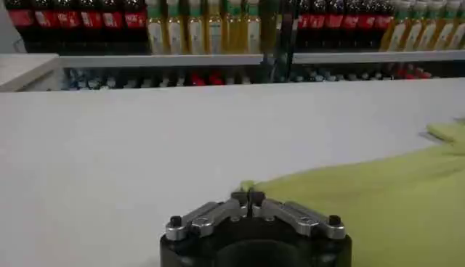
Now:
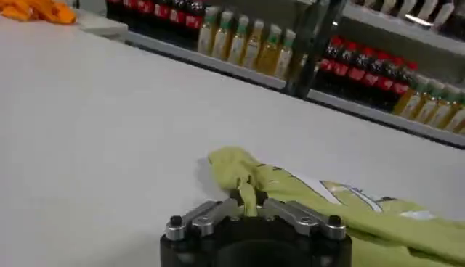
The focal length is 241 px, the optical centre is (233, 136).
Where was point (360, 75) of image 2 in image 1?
[338, 21]
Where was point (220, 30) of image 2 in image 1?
[171, 19]
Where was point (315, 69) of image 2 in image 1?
[294, 28]
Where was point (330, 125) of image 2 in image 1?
[365, 108]
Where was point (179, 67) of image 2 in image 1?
[152, 97]
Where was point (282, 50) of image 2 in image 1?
[249, 20]
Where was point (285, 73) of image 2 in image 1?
[260, 45]
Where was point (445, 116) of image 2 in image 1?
[432, 35]
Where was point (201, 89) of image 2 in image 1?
[200, 125]
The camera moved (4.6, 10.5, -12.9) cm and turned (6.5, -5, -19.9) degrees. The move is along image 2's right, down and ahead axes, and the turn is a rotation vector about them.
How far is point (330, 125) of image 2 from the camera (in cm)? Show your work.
In image 1: (365, 108)
Lens distortion: small
Without the rotation = (365, 108) rotated by (-6.5, 5, 19.9) degrees = (391, 187)
Parallax in y = 187 - 125 = 62 px
Pixels from centre = 187 - 136 = 51 px
Depth = (focal length * move down - pixels from centre * move ahead) / parallax = (241 * 10.5 - 51 * (-12.9)) / 62 = (2530.5 - (-657.9)) / 62 = 3188.4 / 62 = 51.4 cm
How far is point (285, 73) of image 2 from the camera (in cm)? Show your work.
In image 1: (260, 45)
Lens distortion: small
Without the rotation = (260, 45) rotated by (-6.5, 5, 19.9) degrees = (304, 91)
Parallax in x = 304 - 285 = 19 px
Pixels from centre = 304 - 233 = 71 px
Depth = (focal length * move right - pixels from centre * move ahead) / parallax = (241 * 4.6 - 71 * (-12.9)) / 19 = (1108.6 - (-915.9)) / 19 = 2024.5 / 19 = 106.6 cm
